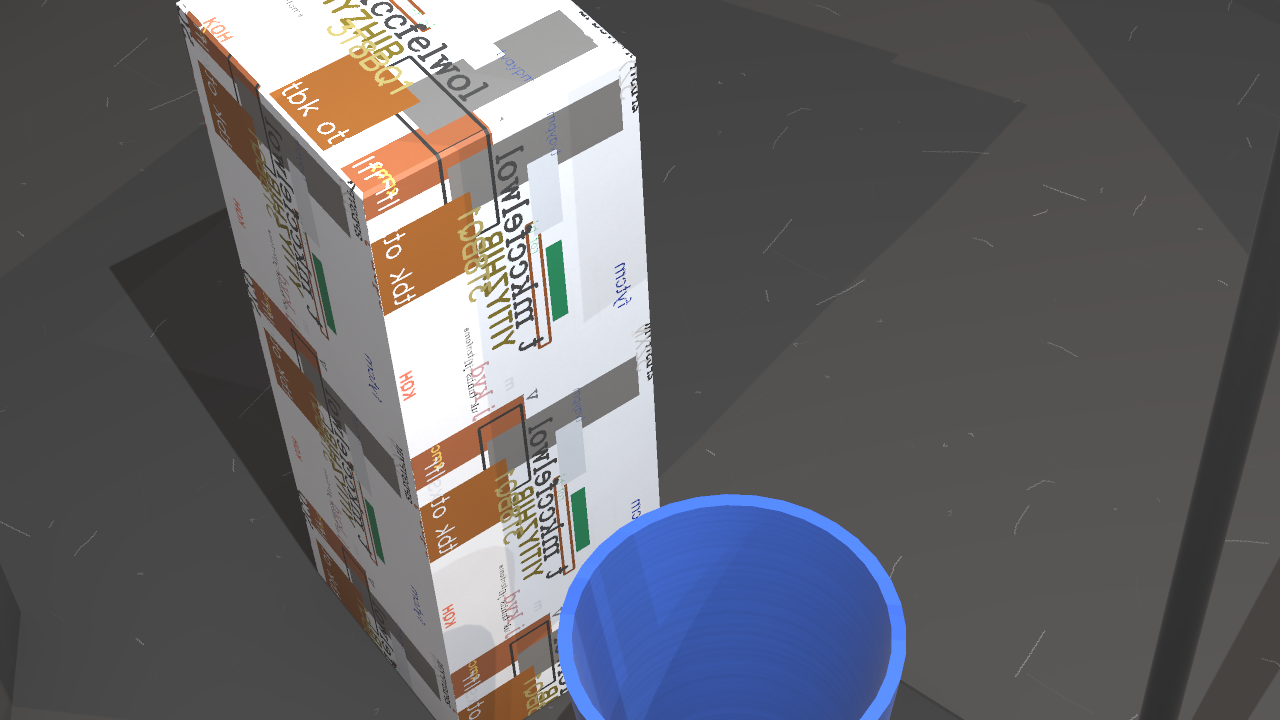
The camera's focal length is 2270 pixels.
Input: From the camera's point of view, which is nearer: the surface at column 566, row 299 or the surface at column 1100, row 79? Answer in a sentence.
Output: The surface at column 566, row 299 is closer.
Input: distance from camera to the box near column 443, row 309? Tell me briefly.
Output: About 0.464 m.
Input: What's the spatial distance between the box near column 443, row 309 and the surface at column 196, row 717? Tell me briefly.
Output: About 0.182 m, straight-line.
Input: Is it the surface at column 462, row 521 or the surface at column 196, row 717 that's farther from the camera? Answer in a sentence.
Output: That would be the surface at column 196, row 717.
Input: Find the distance between the surface at column 792, row 586 and the camera. Tell me briefly.
Output: Maybe 0.506 m.
Input: How far is the surface at column 460, row 679 from where the picture was taken? Tell me briefly.
Output: Somewhere near 0.557 m.
Input: Determine whether the surface at column 529, row 655 is positioned at a distance of less than 1 m from the camera.
Output: Yes
